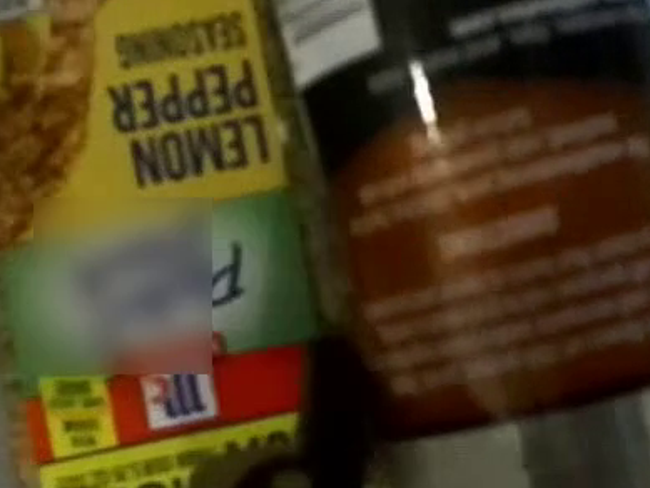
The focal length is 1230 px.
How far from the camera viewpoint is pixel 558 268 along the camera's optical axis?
4.99 inches

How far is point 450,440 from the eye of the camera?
13.1 centimetres

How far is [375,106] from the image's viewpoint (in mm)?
134

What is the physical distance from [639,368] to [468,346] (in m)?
0.018

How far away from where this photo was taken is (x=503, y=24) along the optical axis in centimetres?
12.9

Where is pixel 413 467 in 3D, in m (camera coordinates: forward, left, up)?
(0.135, -0.010, -0.025)

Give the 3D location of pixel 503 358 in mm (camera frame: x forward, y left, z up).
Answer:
(128, -19, -12)

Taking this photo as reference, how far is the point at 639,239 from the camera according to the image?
127 mm

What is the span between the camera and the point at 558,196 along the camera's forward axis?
0.127 m

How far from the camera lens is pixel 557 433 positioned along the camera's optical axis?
0.413 ft

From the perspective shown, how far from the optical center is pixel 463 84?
129 mm

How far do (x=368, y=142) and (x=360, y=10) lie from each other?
0.047 feet

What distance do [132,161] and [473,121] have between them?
62 millimetres

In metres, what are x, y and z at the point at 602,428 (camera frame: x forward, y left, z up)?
(0.125, -0.029, -0.019)

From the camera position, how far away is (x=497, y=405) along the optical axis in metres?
0.128
